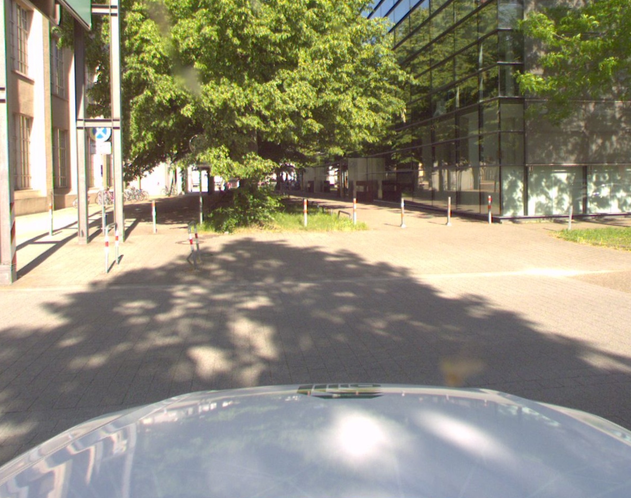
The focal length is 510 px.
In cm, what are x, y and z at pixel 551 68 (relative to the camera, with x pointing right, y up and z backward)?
(656, 494, -1347)

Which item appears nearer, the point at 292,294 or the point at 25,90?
the point at 292,294

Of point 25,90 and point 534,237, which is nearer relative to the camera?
point 534,237

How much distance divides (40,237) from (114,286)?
7042mm

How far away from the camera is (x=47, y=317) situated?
21.0ft

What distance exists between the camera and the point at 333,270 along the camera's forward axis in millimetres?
9583

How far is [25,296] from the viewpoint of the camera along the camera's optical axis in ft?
25.4

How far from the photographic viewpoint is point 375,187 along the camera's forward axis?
109ft

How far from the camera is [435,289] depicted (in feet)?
25.6

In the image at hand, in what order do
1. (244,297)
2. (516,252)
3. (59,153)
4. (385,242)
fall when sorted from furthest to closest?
(59,153)
(385,242)
(516,252)
(244,297)

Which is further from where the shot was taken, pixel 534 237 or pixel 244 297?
pixel 534 237

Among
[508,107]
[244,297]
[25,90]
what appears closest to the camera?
[244,297]

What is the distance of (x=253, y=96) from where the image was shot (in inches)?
481

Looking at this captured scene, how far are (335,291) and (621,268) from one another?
598 centimetres

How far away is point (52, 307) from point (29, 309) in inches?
10.5

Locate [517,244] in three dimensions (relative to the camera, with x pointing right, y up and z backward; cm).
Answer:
(494, 14, -1230)

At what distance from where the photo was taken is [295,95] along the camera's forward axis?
37.9ft

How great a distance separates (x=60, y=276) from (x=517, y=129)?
16.9 metres

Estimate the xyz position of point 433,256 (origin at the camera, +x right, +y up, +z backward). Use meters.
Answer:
(2.57, -0.13, -11.07)

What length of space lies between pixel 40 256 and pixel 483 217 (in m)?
13.3

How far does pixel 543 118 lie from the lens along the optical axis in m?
14.4

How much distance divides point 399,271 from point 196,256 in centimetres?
441

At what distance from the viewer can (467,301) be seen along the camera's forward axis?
276 inches
